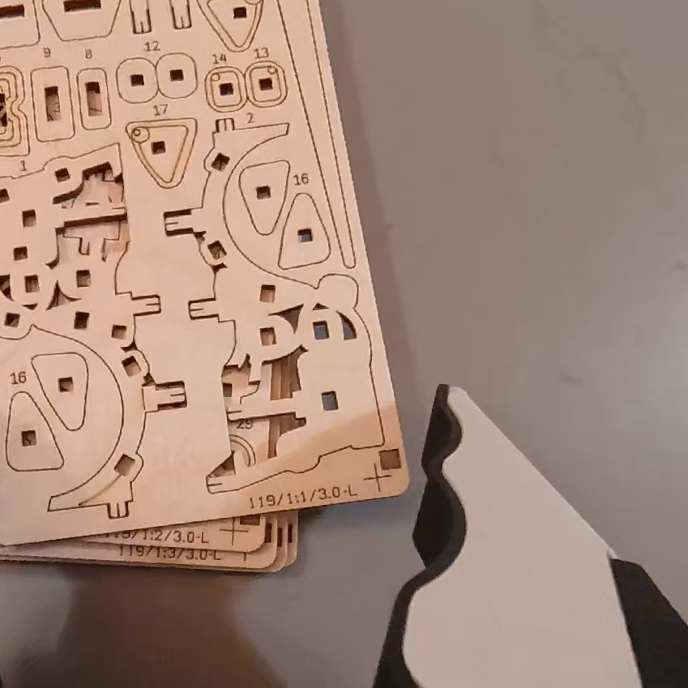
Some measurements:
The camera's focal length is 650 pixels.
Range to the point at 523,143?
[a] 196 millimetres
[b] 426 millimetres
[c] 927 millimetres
a
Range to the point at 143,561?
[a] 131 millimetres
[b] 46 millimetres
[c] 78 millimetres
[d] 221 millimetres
a
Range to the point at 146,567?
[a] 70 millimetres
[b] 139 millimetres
b
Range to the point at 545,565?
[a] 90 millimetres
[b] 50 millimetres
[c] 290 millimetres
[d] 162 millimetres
a
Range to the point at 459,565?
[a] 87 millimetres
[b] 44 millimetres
a
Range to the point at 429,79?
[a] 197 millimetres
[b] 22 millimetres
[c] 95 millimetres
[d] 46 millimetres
a
